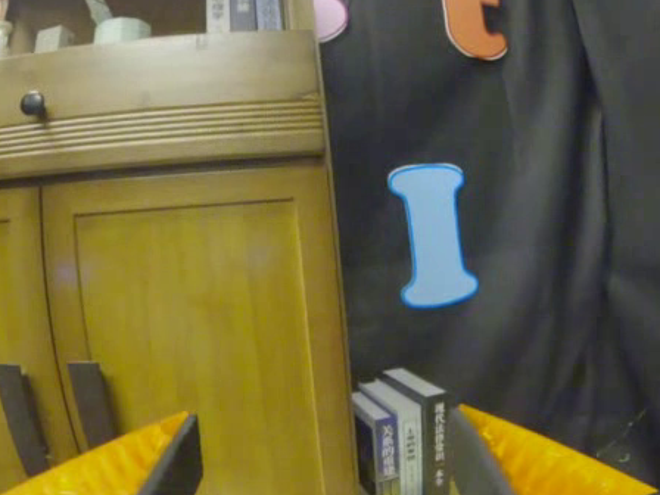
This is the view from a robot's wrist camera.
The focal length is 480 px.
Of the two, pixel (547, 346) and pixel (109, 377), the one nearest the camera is pixel (109, 377).
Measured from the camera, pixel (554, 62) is ninety-eight centimetres away.
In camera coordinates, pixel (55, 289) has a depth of forty centimetres.
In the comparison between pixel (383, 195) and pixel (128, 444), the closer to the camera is pixel (128, 444).
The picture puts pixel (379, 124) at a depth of ninety-four centimetres.
